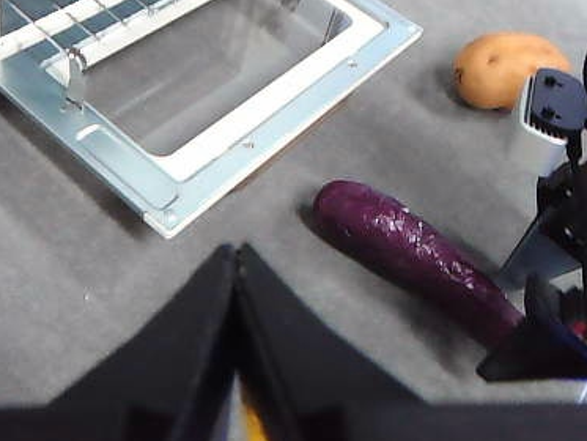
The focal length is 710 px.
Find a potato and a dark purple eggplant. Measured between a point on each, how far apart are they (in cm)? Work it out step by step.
Potato: at (493, 68), depth ~ 55.3 cm
Dark purple eggplant: at (364, 221), depth ~ 43.9 cm
Gap across the image ~ 15.8 cm
Depth gap = 55.3 - 43.9 = 11.4 cm
Total distance = sqrt(gap across the image**2 + depth gap**2) = sqrt(15.8**2 + 11.4**2) = 19.5 cm
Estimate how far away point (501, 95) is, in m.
0.56
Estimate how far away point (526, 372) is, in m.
0.39
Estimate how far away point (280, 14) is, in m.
0.61
